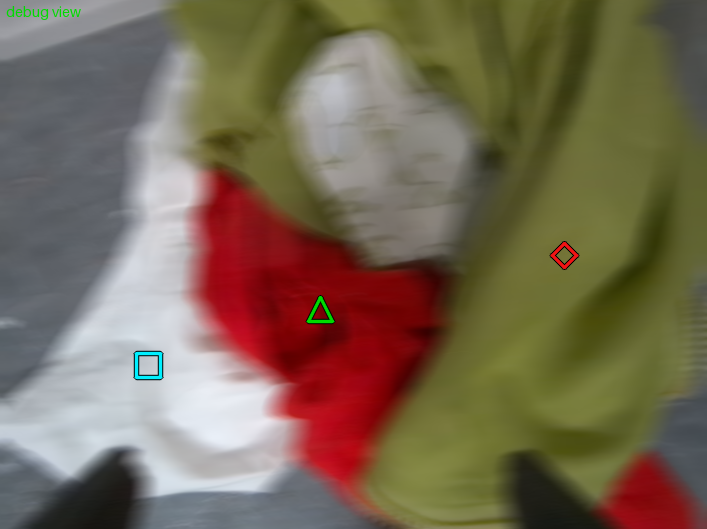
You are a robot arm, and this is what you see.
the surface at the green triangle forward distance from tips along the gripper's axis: 4.3 inches.
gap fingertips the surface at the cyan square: 7.4 inches.
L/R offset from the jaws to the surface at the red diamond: 3.8 inches to the right.
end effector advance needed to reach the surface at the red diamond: 2.9 inches.
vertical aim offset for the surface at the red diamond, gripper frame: 0.5 inches up.
